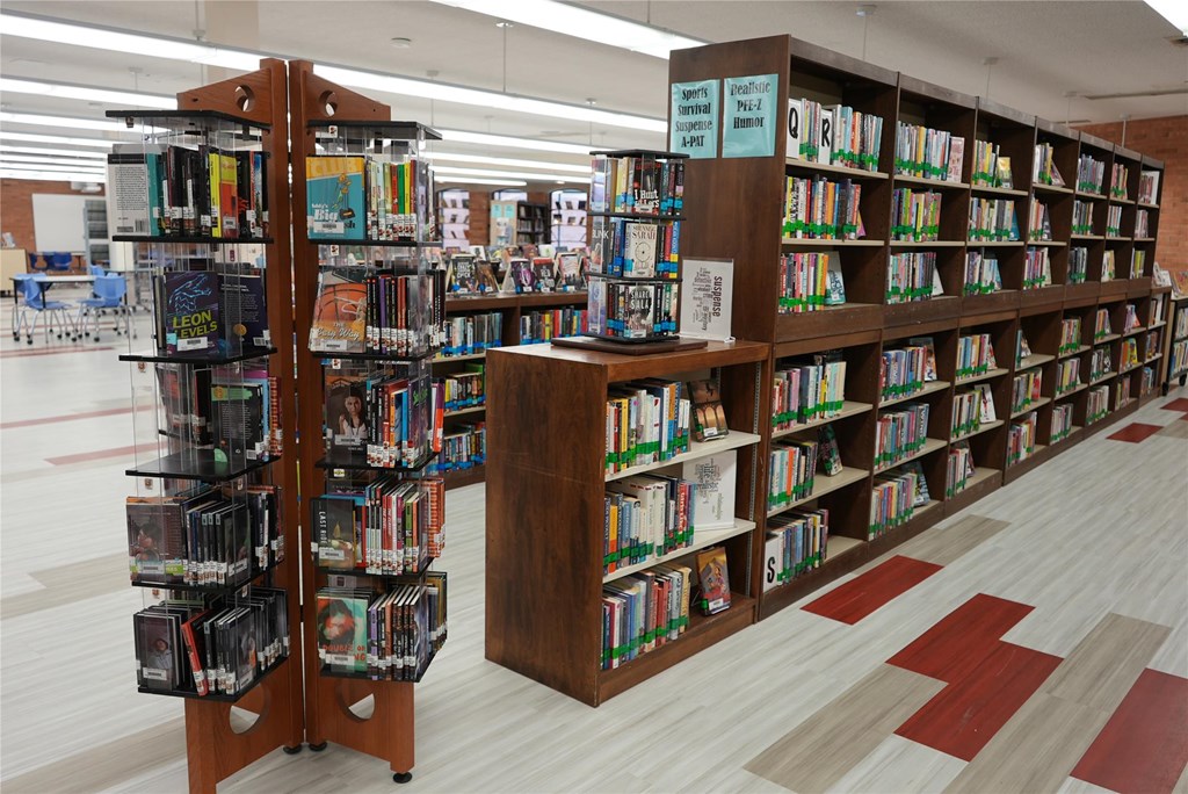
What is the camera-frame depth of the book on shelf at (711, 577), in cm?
401.6
